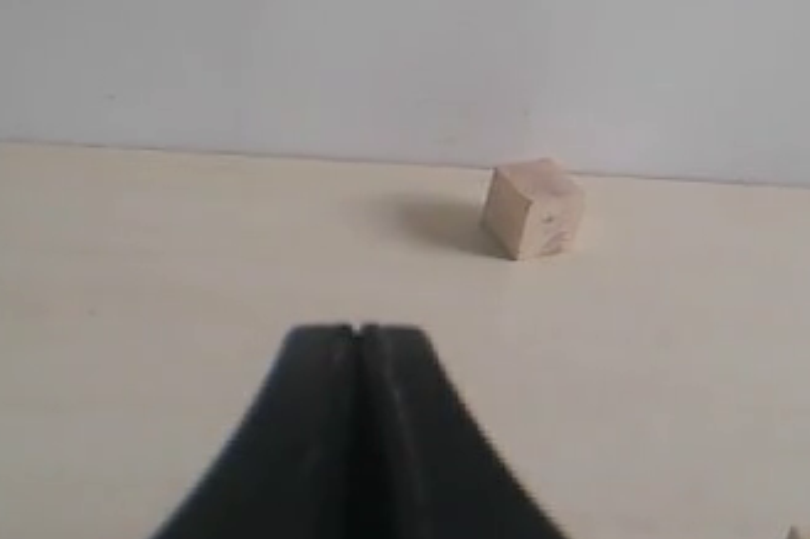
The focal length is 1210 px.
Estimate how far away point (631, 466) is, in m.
0.558
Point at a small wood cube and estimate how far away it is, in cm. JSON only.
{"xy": [533, 203], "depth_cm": 66.9}
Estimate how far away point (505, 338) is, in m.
0.626
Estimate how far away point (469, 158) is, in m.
0.767
